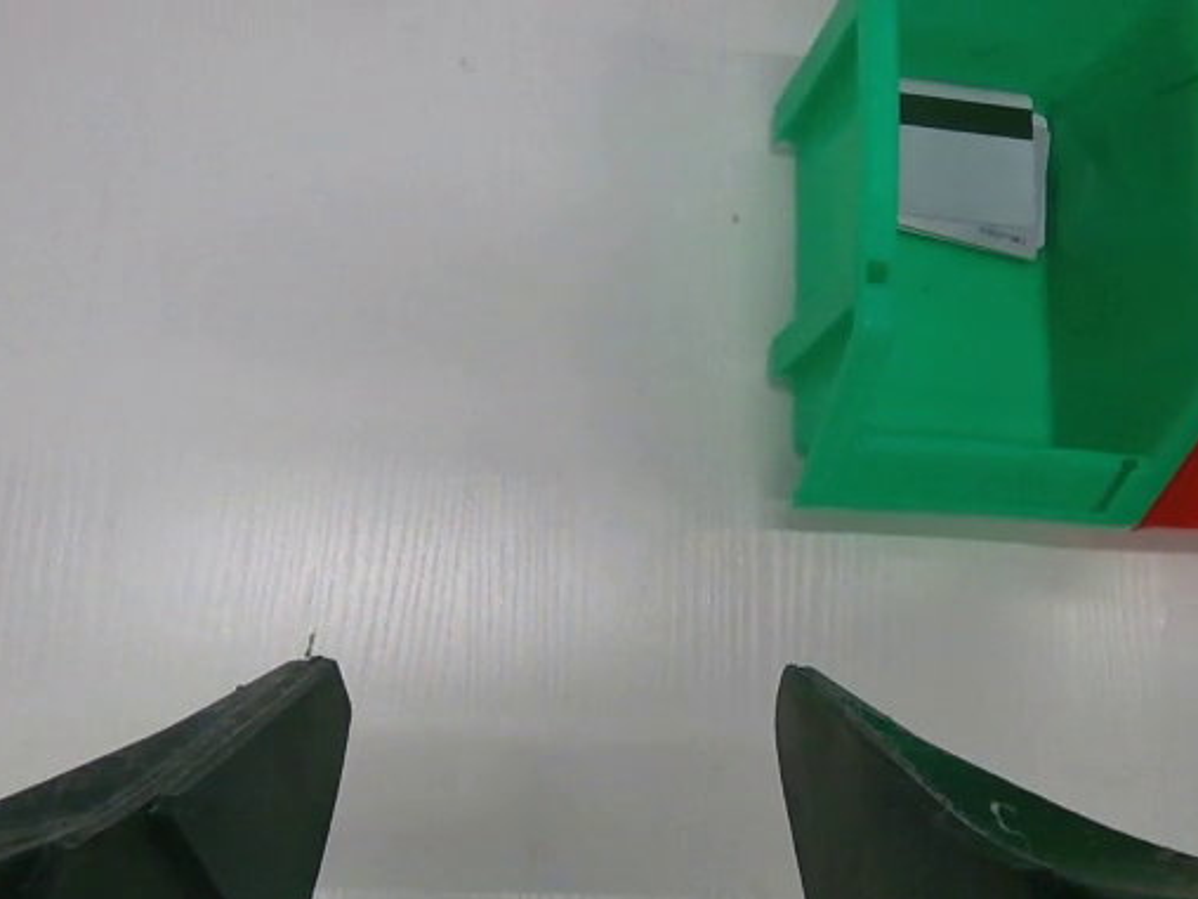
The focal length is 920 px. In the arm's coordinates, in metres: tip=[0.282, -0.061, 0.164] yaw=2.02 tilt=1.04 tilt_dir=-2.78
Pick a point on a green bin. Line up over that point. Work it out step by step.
Green bin: pixel (965, 378)
Where the gripper would land: (504, 687)
Gap right in the image ≈ 0.164 m
Gap up in the image ≈ 0.113 m
Image right, in the arm's axes = (cos(yaw), sin(yaw)) = (cos(2.02), sin(2.02)) = (-0.434, 0.901)
Image up, in the arm's axes = (-sin(yaw), cos(yaw)) = (-0.901, -0.434)
Move = gap right × image right + gap up × image up = 0.164 × (-0.434, 0.901) + 0.113 × (-0.901, -0.434) = (-0.173, 0.099) m
Target = tip + move = (0.282, -0.061) + (-0.173, 0.099) = (0.109, 0.038) m
Distance to move = √((-0.173)² + 0.099²) = 0.199 m
Lined up before moving (within 0.02 m)? 0.199 ≥ 0.02, so no
